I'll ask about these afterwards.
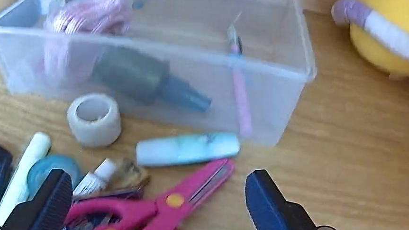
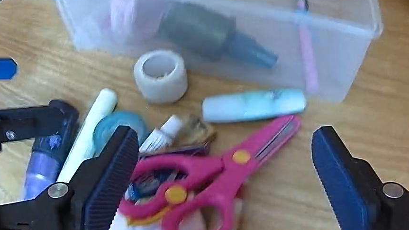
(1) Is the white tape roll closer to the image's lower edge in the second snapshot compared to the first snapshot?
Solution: no
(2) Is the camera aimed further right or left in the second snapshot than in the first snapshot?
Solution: left
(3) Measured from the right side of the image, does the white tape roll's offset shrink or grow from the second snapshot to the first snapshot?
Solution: grow
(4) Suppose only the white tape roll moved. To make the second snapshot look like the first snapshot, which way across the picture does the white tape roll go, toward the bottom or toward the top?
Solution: toward the bottom
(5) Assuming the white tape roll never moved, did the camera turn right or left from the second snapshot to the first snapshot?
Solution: right
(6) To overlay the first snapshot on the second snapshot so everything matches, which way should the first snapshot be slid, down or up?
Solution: up
